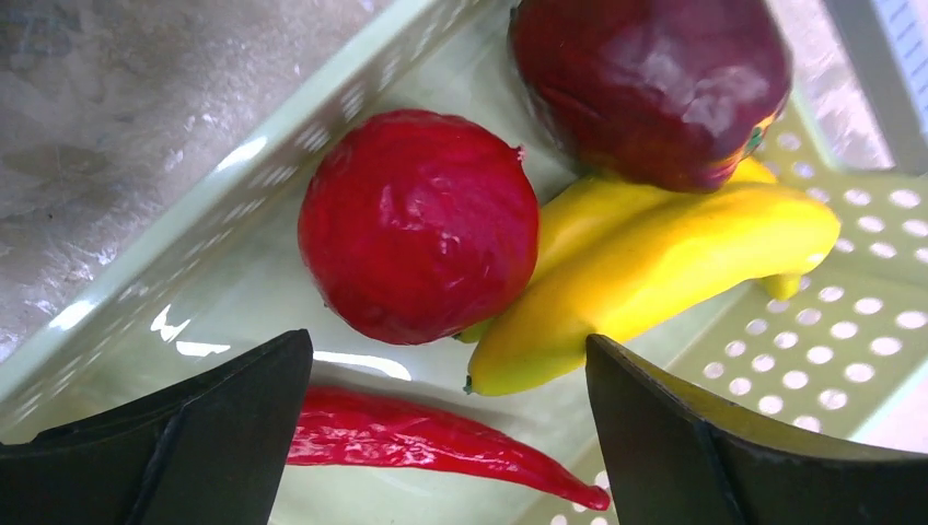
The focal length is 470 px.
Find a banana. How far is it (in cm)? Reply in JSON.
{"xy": [732, 235], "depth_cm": 15.5}
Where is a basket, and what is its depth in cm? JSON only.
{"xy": [813, 358], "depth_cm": 19.8}
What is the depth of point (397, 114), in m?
0.138
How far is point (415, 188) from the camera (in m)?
0.122
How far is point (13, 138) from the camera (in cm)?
15.3
